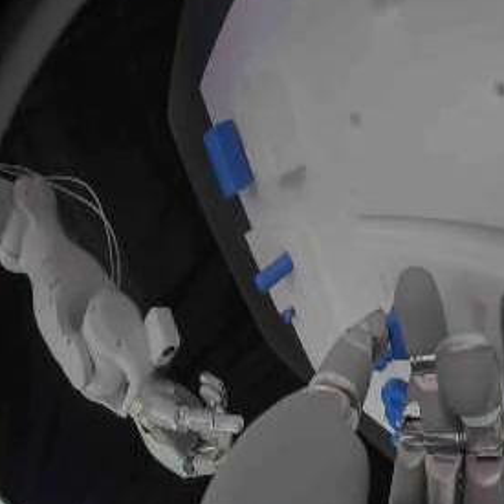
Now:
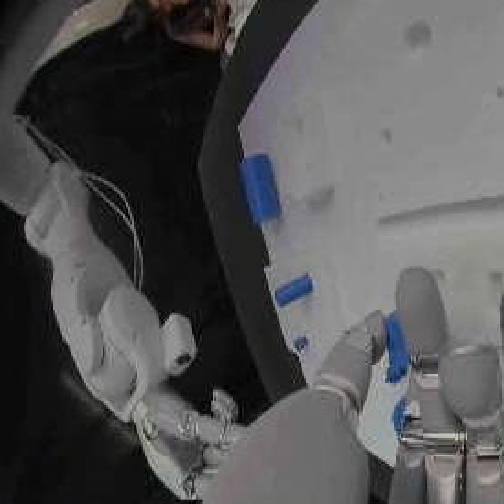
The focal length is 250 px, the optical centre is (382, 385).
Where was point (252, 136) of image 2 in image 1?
[214, 98]
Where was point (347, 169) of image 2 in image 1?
[318, 150]
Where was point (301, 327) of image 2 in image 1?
[287, 301]
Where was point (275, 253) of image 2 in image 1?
[255, 220]
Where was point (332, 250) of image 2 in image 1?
[311, 231]
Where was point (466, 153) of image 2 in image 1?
[453, 160]
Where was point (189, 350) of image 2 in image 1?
[173, 343]
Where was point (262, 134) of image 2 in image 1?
[225, 97]
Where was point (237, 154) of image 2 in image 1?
[203, 116]
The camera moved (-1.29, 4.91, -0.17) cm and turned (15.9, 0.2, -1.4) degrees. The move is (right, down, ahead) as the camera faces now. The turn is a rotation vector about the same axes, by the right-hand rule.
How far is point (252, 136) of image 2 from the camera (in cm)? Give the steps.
Match in image 1: (214, 98)
Lens distortion: too large to triangulate
Depth ≈ 22.1 cm
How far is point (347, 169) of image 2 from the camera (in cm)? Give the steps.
Match in image 1: (318, 150)
Lens distortion: too large to triangulate
Depth ≈ 16.2 cm
